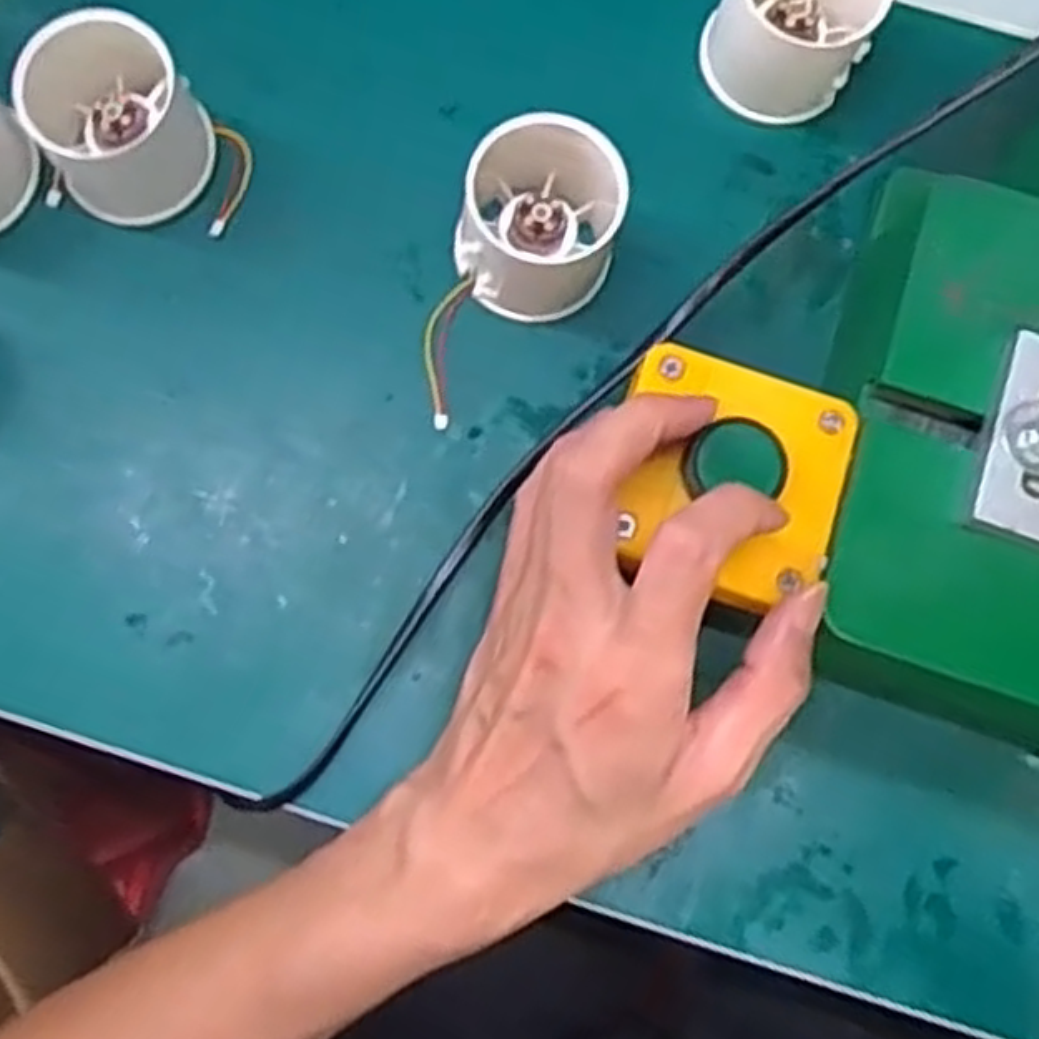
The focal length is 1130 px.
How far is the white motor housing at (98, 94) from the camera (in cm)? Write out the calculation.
Edge pixels: (52, 19), (178, 216)
Real size ≈ 8.1 cm
Apparent size = √((178 − 52)² + (216 − 19)²) = 234 px
Depth = focal length × real size ÷ apparent size = 1130 × 8.1 ÷ 234 = 39.1 cm
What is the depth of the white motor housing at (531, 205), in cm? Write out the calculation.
Edge pixels: (541, 111), (541, 323)
Real size ≈ 7.1 cm
Apparent size = 323 − 111 = 212 px
Depth = focal length × real size ÷ apparent size = 1130 × 7.1 ÷ 212 = 37.8 cm
